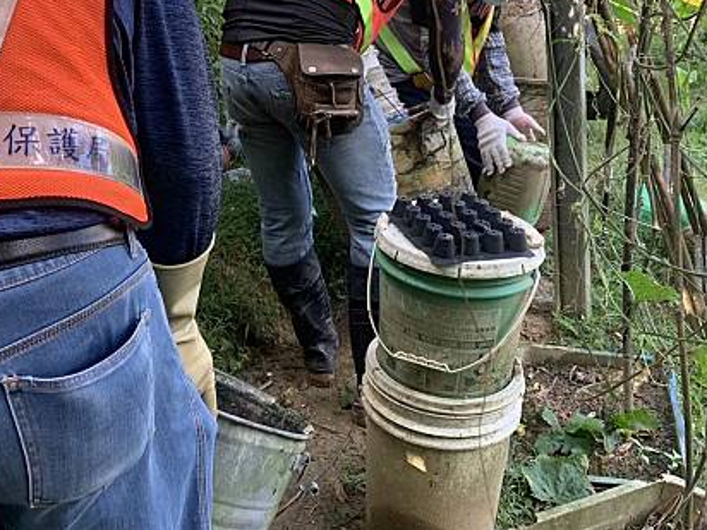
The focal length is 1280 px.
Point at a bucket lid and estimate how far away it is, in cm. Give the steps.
Pixel: (464, 268)
Opposite edges: (376, 244), (543, 263)
Apparent span = sqrt((543 - 376)^2 + (263 - 244)^2) = 168 px
True span: about 29.8 cm
Distance = focal length * true span / apparent span = 1280 * 29.8 / 168 = 227.0 cm
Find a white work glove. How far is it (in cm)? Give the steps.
Pixel: (184, 321)
Opposite edges: (175, 265), (211, 410)
Apparent span = sqrt((211 - 175)^2 + (410 - 265)^2) = 149 px
True span: about 23.4 cm
Distance = focal length * true span / apparent span = 1280 * 23.4 / 149 = 201.0 cm
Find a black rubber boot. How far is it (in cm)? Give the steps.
Pixel: (309, 314)
Opposite edges: (296, 263), (330, 383)
Apparent span = sqrt((330 - 296)^2 + (383 - 263)^2) = 125 px
True span: about 30.4 cm
Distance = focal length * true span / apparent span = 1280 * 30.4 / 125 = 311.3 cm
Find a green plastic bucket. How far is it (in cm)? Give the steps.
Pixel: (450, 318)
Opposite edges: (380, 287), (515, 349)
Apparent span = sqrt((515 - 380)^2 + (349 - 287)^2) = 149 px
True span: about 26.7 cm
Distance = focal length * true span / apparent span = 1280 * 26.7 / 149 = 229.4 cm
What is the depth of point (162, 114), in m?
1.802
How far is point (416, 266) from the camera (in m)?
2.264
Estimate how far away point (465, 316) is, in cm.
226.5
